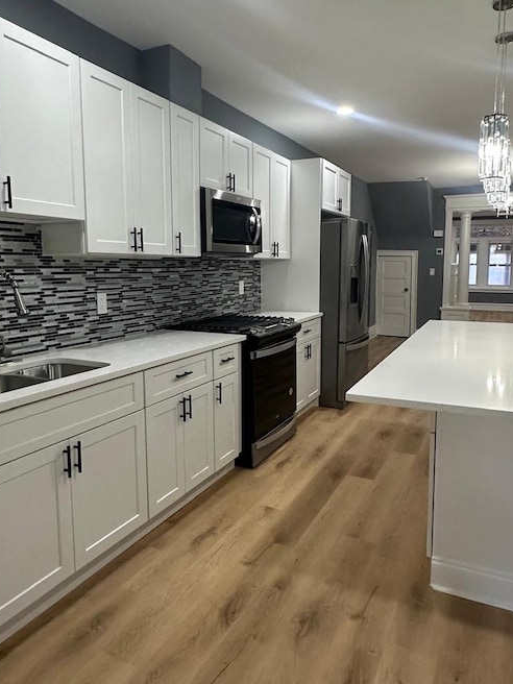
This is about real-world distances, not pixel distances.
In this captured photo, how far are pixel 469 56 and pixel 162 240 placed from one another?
2254 millimetres

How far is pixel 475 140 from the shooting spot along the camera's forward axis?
15.8 feet

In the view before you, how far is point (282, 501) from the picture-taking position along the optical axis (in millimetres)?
2738

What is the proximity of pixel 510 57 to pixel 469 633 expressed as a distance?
3.20 m

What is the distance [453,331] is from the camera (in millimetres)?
3142

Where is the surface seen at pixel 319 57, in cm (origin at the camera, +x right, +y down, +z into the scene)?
(40, -180, 290)

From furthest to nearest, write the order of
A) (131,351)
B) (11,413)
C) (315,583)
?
(131,351)
(315,583)
(11,413)

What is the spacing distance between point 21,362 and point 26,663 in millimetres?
1170

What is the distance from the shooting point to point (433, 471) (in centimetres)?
195

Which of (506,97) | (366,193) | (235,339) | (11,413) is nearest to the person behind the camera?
(11,413)

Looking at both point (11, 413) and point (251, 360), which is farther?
point (251, 360)

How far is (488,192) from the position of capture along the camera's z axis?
254 centimetres

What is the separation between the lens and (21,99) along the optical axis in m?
1.88

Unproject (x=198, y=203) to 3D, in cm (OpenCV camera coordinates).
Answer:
(-37, -89, 299)

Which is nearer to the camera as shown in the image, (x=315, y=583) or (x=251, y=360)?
(x=315, y=583)

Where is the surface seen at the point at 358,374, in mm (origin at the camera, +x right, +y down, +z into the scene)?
(1022, 322, 4740)

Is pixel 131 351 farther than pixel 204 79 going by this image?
No

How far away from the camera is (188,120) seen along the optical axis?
112 inches

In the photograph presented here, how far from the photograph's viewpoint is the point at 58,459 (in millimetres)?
1833

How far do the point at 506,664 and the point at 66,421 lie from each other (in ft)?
5.77

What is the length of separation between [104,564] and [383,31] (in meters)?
3.10

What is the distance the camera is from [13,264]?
222 cm

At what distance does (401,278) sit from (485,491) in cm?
690
